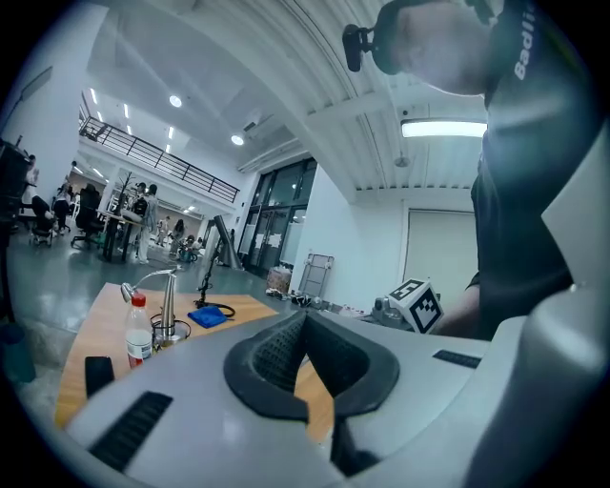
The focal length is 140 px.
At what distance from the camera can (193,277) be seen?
2.459m

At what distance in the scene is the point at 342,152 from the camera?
6.474ft

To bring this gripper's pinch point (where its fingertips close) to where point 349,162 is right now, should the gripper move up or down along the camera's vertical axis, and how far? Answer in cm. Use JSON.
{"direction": "up", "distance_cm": 140.7}

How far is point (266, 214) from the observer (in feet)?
15.926

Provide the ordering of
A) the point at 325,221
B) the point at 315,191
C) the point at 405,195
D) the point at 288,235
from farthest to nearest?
1. the point at 288,235
2. the point at 315,191
3. the point at 325,221
4. the point at 405,195

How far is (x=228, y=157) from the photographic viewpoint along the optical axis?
191.19 inches

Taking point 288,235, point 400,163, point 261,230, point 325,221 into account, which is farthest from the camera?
point 261,230

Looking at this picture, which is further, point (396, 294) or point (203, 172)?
point (203, 172)

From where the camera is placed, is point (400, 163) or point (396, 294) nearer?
point (396, 294)

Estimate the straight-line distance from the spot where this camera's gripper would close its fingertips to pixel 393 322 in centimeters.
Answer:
15.1

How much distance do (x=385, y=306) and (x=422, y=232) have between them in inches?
116.67

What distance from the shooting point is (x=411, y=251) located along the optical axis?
232.1 centimetres

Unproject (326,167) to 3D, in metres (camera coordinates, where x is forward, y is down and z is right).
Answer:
(2.112, -1.199, 0.343)

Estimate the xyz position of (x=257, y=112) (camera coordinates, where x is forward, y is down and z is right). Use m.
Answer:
(2.998, -3.520, -1.271)

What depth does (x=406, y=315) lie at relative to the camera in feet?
0.529

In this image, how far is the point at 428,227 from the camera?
2.228m

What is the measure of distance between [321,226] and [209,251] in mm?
4516

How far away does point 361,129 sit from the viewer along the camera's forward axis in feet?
4.913

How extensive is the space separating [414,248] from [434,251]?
1.250 feet

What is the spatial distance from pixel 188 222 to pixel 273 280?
4.032m

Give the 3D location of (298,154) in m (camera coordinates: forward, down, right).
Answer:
(3.896, -2.627, -0.179)

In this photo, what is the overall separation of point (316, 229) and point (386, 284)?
1912 millimetres

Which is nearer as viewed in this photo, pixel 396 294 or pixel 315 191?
pixel 396 294

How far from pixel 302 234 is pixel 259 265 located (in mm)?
1909

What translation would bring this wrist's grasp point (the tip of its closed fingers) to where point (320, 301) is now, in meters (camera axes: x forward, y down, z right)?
(2.582, 1.108, 0.304)

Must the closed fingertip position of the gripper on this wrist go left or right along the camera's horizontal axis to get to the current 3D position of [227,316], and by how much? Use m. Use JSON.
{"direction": "left", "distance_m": 0.420}

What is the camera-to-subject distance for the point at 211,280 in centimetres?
273.4
